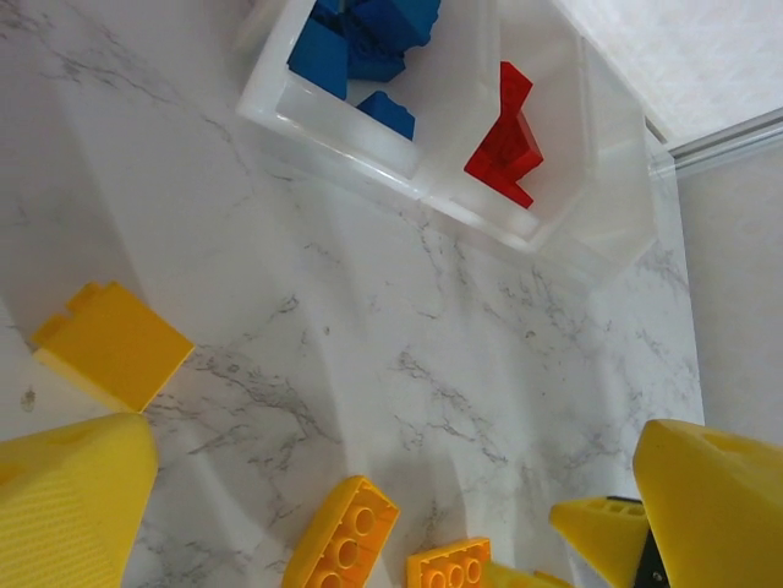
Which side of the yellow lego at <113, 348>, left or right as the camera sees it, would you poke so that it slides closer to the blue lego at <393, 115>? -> Left.
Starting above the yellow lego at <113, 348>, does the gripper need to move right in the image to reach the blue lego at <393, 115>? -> Yes.
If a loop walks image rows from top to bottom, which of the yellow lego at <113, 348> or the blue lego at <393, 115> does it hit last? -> The yellow lego.
